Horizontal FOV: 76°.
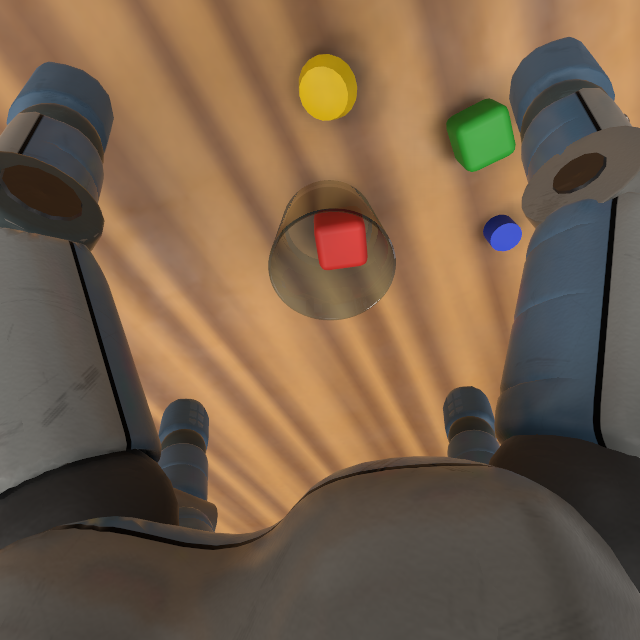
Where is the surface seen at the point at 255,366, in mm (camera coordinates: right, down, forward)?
(-55, 40, 349)

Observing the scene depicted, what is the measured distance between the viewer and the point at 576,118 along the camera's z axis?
3.20 inches

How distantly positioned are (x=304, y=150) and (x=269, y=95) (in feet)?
0.113

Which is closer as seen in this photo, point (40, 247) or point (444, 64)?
point (40, 247)

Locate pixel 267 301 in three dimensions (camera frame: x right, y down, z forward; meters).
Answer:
(-0.040, -0.014, 0.309)

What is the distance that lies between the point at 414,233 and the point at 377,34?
0.116 meters

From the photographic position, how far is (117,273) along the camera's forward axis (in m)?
0.291

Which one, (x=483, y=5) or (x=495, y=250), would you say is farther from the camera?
(x=495, y=250)

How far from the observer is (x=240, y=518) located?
1.646 ft

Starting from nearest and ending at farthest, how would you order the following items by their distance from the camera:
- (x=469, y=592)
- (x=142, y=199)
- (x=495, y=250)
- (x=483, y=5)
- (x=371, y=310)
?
1. (x=469, y=592)
2. (x=483, y=5)
3. (x=142, y=199)
4. (x=495, y=250)
5. (x=371, y=310)

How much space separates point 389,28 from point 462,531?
9.62 inches

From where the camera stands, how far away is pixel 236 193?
25.8 cm

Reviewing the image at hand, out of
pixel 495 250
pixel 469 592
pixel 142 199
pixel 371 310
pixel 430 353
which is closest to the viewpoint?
pixel 469 592

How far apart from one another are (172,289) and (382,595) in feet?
0.978

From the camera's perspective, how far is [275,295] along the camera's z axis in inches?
12.03

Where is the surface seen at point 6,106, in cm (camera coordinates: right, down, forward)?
(-17.4, -11.8, 22.6)

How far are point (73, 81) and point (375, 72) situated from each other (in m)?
0.167

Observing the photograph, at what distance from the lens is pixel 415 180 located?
256mm

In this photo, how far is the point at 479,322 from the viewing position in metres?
0.325

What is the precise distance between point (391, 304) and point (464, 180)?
101 millimetres

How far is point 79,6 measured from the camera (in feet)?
0.658

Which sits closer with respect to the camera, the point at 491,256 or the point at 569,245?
the point at 569,245

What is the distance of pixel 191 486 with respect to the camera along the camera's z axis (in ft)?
0.477
